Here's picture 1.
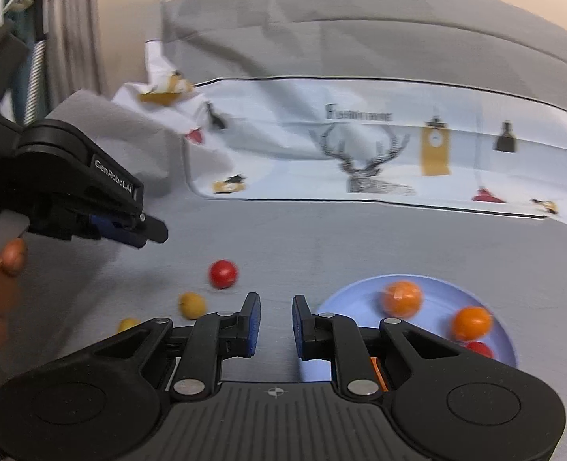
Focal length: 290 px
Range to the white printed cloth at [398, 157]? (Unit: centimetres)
Around 53.1 cm.
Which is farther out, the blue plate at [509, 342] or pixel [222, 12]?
I think pixel [222, 12].
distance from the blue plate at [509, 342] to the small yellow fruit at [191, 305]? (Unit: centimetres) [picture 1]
It's about 30.8 cm.
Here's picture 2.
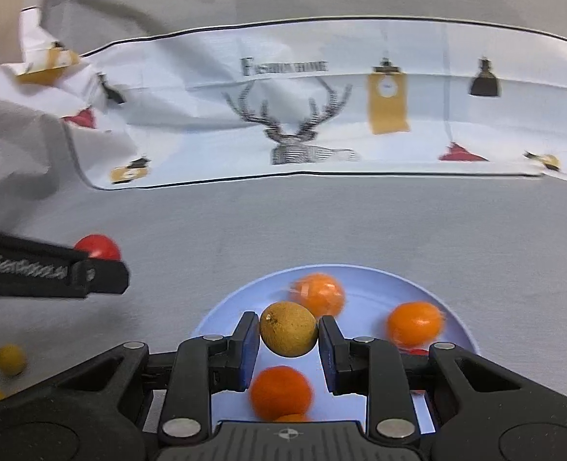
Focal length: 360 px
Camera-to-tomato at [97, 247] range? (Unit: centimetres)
It's roughly 18.2 cm from the lens.
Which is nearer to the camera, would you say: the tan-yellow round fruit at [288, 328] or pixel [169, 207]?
The tan-yellow round fruit at [288, 328], by the look of it.
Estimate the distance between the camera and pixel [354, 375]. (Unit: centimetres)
9.1 cm, roughly.
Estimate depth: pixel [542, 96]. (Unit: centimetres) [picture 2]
The depth is 47.1 cm.
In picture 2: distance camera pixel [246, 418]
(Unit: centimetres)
Roughly 20.8 cm.
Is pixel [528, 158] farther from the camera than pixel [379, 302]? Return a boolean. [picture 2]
True
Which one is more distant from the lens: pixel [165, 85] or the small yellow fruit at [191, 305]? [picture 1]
The more distant is pixel [165, 85].
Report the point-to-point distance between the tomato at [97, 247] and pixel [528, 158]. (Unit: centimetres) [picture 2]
56.9 cm or so.
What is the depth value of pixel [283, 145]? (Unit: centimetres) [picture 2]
Approximately 51.9 cm.
